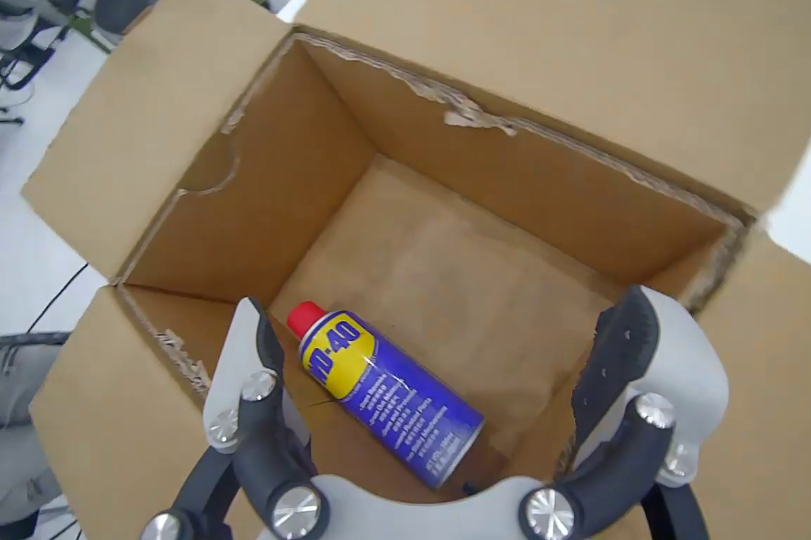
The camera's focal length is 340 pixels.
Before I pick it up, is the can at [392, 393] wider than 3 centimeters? Yes
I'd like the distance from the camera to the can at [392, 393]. Approximately 254 millimeters.
